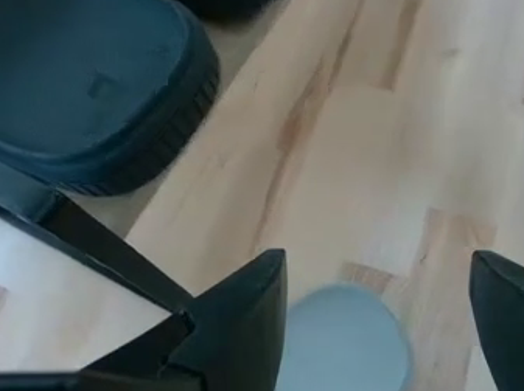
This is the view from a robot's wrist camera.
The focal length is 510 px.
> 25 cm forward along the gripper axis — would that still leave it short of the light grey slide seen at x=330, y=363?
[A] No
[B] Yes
A
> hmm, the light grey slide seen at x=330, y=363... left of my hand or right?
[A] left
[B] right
A
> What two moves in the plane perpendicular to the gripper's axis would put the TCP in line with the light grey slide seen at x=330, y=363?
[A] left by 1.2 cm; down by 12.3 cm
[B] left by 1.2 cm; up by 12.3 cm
A
